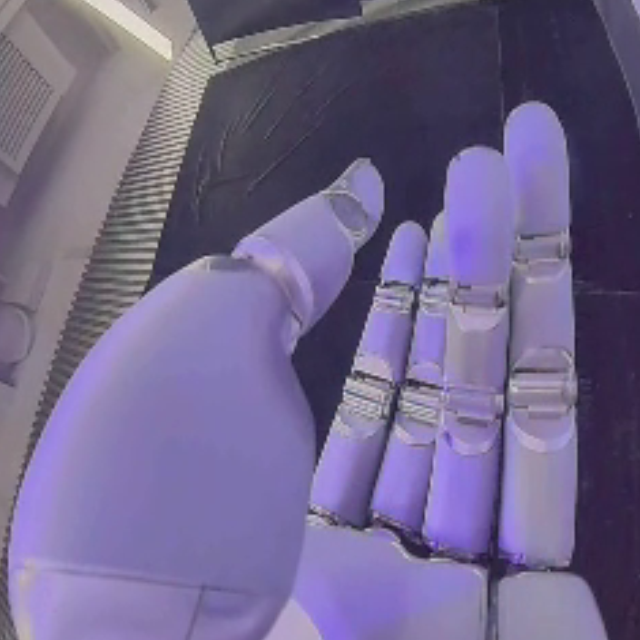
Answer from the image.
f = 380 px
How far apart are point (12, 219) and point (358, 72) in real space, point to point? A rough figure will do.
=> around 1626 mm
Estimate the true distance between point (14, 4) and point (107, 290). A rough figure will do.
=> around 1255 mm
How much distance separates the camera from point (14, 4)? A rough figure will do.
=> around 1077 mm
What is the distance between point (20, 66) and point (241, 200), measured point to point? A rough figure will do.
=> around 1516 mm
